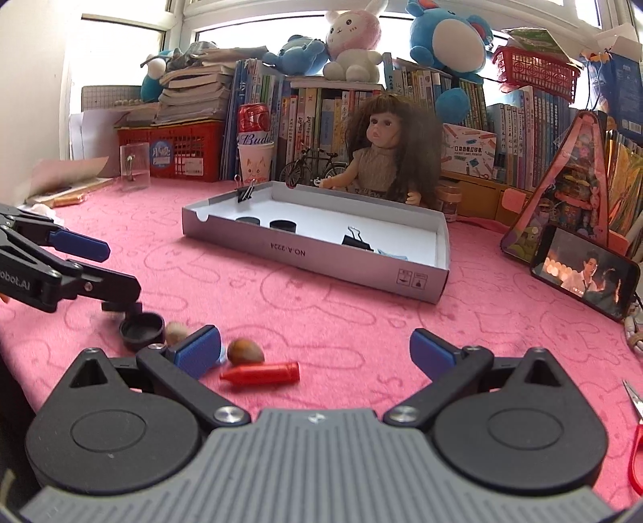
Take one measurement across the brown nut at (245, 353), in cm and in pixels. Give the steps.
Real size ≈ 1.6 cm
Edges: (244, 337), (246, 365)
Size in pixels = √((246 - 244)² + (365 - 337)²) = 28 px
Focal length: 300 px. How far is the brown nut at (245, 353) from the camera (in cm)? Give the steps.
Distance from the camera = focal length × real size / size in pixels = 300 × 1.6 / 28 = 17.1 cm
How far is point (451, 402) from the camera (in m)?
0.062
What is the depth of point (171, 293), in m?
0.233
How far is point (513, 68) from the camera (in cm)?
45.1
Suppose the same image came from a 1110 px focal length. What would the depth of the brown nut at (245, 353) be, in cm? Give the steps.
Distance from the camera = focal length × real size / size in pixels = 1110 × 1.6 / 28 = 63.4 cm
